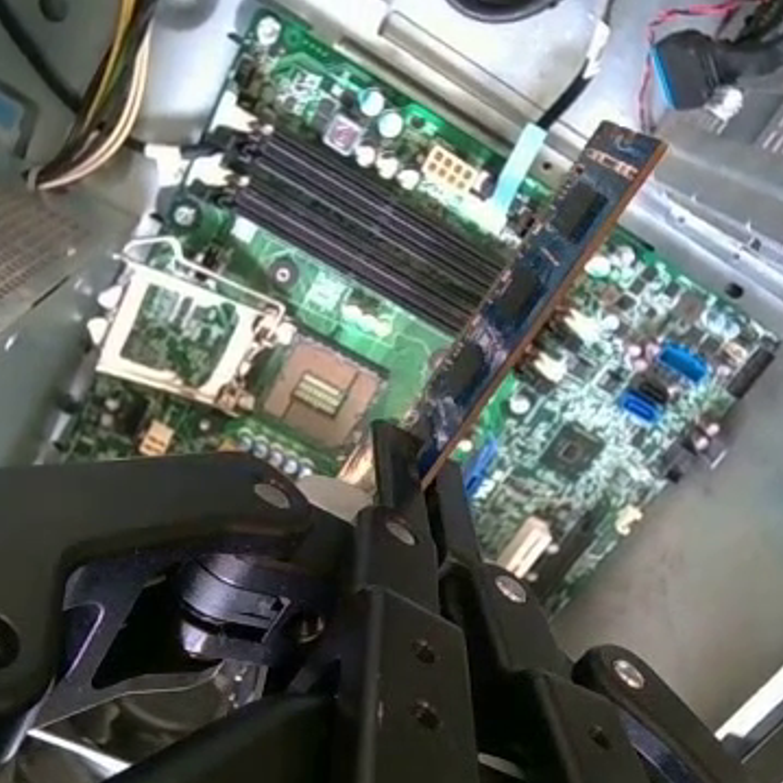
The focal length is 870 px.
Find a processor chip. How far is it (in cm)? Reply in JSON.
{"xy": [323, 391], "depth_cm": 36.9}
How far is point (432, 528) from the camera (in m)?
0.143
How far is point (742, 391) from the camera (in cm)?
36.6
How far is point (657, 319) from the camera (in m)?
0.354
